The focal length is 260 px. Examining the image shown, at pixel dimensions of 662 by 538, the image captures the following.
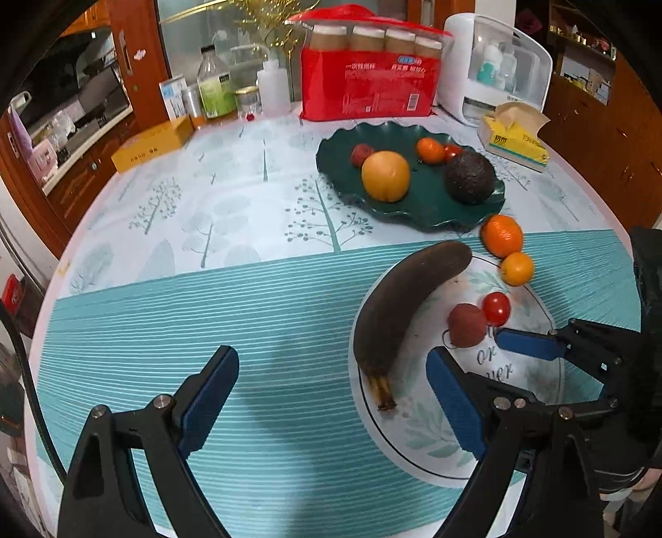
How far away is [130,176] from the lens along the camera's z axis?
36.1 cm

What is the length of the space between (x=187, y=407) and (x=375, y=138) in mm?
387

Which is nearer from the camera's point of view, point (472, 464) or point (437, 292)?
point (472, 464)

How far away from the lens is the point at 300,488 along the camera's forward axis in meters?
0.12

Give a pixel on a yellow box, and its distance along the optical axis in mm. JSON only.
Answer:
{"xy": [152, 143], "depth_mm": 367}

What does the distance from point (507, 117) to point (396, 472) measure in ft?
1.75

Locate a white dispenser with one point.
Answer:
[497, 66]

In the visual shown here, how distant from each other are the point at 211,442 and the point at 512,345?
0.751 ft

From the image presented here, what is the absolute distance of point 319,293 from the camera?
201 millimetres

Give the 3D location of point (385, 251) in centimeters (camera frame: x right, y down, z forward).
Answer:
(5.0, -2.6, 22.4)

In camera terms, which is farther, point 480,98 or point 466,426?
point 480,98

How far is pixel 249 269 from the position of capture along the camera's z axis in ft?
0.71

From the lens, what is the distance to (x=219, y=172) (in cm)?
31.8

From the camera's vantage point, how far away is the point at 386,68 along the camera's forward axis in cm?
32.4

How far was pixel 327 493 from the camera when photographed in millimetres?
118

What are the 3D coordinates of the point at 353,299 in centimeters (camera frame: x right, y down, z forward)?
(1.9, 1.5, 19.8)

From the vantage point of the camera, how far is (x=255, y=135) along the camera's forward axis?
389mm

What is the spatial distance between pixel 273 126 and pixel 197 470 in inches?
20.18

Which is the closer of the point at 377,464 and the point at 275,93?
the point at 377,464

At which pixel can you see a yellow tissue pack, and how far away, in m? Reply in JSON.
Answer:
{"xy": [517, 139], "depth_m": 0.310}
